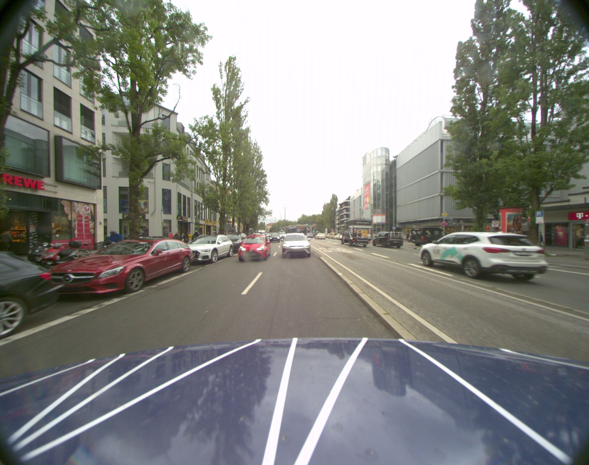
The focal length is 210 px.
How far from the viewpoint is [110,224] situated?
27223 millimetres

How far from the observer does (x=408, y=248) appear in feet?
77.4

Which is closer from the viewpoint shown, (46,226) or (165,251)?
(165,251)

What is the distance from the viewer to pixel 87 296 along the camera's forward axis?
4837 mm

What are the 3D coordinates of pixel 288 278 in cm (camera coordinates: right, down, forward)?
(-25, 160, 755)

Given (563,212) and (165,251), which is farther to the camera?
(563,212)

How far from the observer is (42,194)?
1357cm

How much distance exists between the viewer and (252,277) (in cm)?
798

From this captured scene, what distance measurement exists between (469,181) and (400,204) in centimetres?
3018

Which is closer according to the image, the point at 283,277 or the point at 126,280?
the point at 126,280

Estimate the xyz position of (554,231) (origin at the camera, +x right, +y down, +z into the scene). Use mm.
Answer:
(39816, -481, 31806)

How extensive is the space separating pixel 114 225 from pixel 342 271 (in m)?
32.2

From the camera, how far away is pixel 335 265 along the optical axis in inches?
379

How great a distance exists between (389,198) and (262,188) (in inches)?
1394

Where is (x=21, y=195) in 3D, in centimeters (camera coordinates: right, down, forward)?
(-1658, -239, 1252)

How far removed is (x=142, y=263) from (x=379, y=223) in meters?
56.1

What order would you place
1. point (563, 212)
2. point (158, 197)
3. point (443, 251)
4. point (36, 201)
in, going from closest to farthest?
point (443, 251), point (36, 201), point (563, 212), point (158, 197)

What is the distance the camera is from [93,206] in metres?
17.3

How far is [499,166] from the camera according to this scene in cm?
1559

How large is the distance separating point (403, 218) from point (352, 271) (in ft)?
154

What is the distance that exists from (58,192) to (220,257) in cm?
1322

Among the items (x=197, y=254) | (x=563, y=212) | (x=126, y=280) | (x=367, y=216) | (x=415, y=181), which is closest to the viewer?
(x=126, y=280)

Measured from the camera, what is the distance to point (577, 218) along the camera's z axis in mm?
19225
